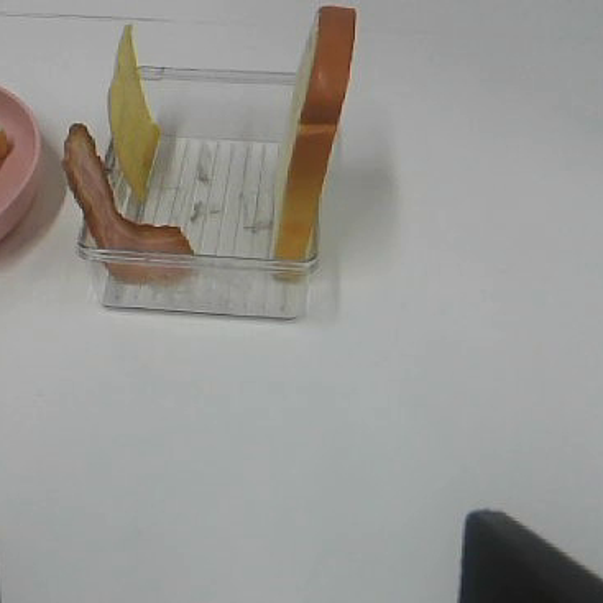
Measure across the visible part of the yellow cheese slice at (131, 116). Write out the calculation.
Real size ≈ 8.8 cm
Edge pixels: (118, 49), (146, 187)
Size in the image = √((146 - 118)² + (187 - 49)²) = 141 px
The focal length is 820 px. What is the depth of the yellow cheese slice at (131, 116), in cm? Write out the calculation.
Distance from the camera = focal length · real size / size in the image = 820 · 8.8 / 141 = 51.2 cm
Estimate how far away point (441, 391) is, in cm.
44.0
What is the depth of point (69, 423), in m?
0.431
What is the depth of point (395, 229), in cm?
52.4
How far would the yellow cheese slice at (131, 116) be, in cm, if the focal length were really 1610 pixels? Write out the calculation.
Distance from the camera = focal length · real size / size in the image = 1610 · 8.8 / 141 = 100.5 cm
